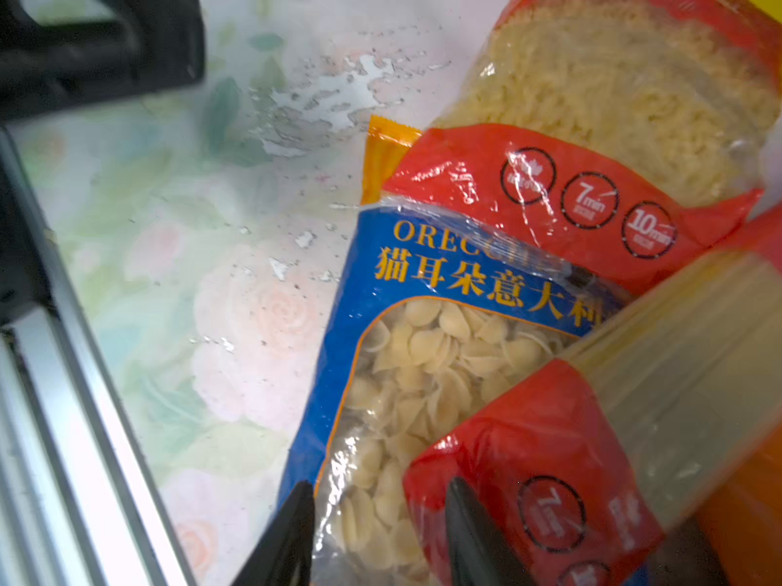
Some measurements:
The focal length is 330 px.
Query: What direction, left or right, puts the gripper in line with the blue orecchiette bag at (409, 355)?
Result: right
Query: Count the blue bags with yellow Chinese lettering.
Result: There is one blue bag with yellow Chinese lettering.
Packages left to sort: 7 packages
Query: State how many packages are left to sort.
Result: 7 packages
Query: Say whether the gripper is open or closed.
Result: Open, slightly
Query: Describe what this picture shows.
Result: Several plastic packages of pasta, including a blue bag of shell-like pieces and red-trimmed packs, lie on a pale floral surface, with dark gripper fingertips at the bottom edge.
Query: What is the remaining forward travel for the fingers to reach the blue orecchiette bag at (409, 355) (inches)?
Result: 2
